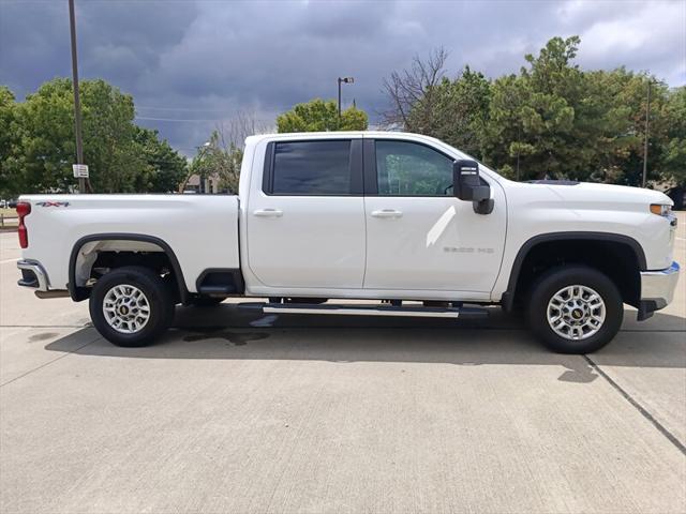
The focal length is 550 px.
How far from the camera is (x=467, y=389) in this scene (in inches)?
170

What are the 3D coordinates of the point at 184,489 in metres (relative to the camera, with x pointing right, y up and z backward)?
(-0.85, -1.26, -2.94)

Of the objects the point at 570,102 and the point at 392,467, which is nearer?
the point at 392,467

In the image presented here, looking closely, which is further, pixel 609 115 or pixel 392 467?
pixel 609 115

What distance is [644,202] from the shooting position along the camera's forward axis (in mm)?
4902

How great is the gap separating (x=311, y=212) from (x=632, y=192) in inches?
116

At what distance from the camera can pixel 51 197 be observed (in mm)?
5457

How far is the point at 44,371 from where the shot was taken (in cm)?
493

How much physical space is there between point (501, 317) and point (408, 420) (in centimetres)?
337

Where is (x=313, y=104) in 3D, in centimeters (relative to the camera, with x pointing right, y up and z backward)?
(-227, 1178, -4212)

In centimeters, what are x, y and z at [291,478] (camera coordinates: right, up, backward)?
(-29, -124, -305)

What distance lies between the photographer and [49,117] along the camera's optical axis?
2786 centimetres

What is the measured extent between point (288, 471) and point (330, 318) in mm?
3656

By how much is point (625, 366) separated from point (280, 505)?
353 centimetres

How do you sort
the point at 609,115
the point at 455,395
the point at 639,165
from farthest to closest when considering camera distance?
the point at 639,165 > the point at 609,115 > the point at 455,395

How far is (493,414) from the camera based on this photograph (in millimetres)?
3840

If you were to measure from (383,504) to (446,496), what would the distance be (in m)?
0.35

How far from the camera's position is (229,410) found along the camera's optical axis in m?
3.95

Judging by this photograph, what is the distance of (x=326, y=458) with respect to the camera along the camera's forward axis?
10.7 ft

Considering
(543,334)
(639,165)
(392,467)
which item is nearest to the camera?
(392,467)

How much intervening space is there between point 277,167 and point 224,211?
2.21 ft

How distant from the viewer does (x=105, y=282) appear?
5.45 meters

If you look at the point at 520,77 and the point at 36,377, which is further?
the point at 520,77
